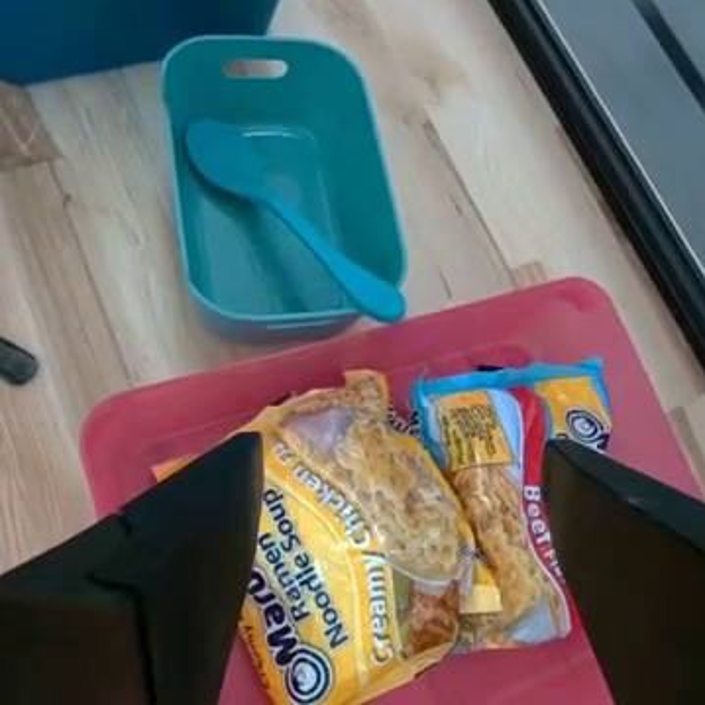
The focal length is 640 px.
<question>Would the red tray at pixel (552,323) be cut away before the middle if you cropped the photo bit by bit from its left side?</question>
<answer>No.</answer>
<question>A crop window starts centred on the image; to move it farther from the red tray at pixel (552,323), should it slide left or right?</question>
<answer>Left.</answer>
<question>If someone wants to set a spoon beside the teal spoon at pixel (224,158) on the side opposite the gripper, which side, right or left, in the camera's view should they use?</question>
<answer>Left.</answer>
